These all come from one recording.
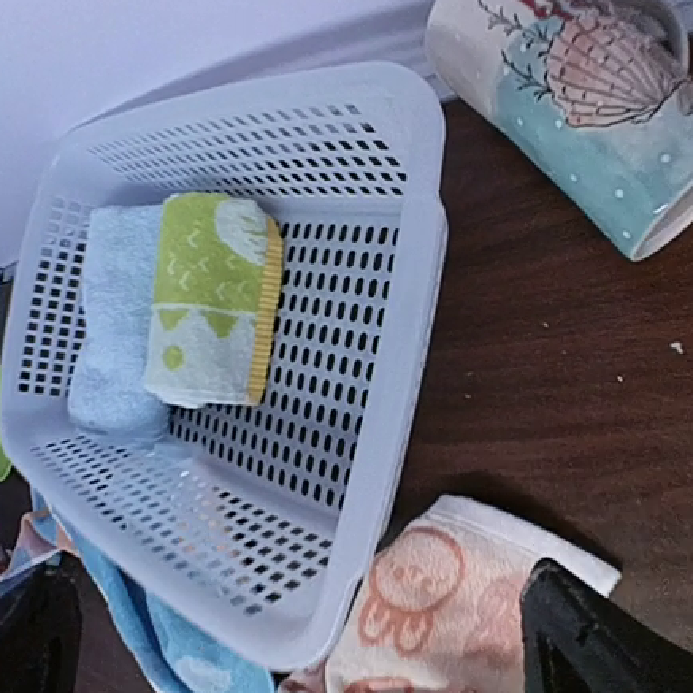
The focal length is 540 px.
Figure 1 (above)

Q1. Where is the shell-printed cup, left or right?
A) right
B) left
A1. A)

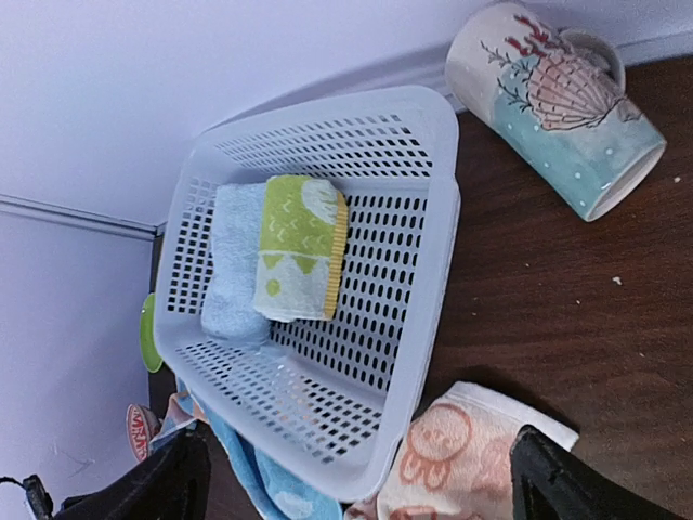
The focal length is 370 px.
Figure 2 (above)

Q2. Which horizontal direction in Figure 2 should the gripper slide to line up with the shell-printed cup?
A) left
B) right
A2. B)

